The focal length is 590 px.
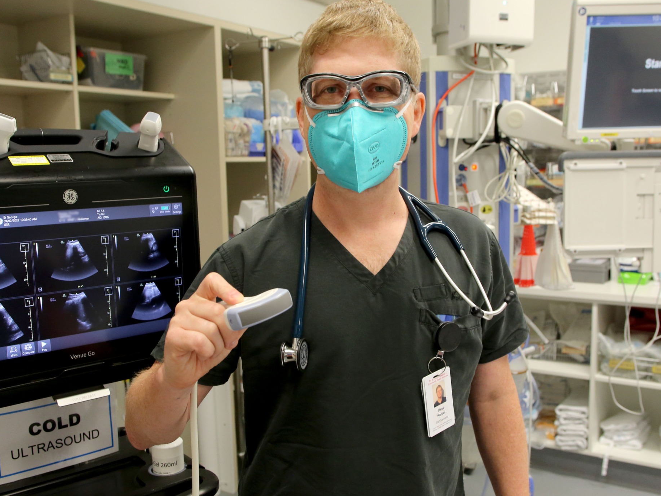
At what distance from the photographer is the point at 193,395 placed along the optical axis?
0.99 meters

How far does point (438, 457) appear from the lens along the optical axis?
3.66 ft

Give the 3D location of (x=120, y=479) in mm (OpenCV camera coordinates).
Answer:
(-391, 433, 1101)

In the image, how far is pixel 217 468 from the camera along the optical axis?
2884 millimetres

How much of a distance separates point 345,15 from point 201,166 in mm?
1795

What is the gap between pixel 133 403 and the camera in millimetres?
1017

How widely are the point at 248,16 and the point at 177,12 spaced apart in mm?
846

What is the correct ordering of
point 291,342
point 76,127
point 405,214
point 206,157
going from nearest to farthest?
point 291,342 → point 405,214 → point 76,127 → point 206,157

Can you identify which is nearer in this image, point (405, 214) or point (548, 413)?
point (405, 214)

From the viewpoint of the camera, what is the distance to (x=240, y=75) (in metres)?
3.32

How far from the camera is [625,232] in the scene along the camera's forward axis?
5.77ft

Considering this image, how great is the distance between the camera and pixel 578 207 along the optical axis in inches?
69.2

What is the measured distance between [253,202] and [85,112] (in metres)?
0.91

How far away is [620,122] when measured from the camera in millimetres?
1746

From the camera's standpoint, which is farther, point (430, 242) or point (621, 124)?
point (621, 124)

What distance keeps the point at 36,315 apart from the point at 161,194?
30 centimetres

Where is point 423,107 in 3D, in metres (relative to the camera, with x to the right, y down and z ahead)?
(0.20, -0.30, 1.25)

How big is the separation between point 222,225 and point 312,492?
187 cm

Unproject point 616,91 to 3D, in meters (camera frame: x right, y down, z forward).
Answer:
(0.83, -0.46, 1.73)

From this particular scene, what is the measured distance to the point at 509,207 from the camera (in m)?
2.45

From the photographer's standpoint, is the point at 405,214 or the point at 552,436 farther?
the point at 552,436

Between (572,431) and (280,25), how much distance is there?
2.81 meters

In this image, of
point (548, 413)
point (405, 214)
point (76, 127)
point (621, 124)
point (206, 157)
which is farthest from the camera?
point (548, 413)
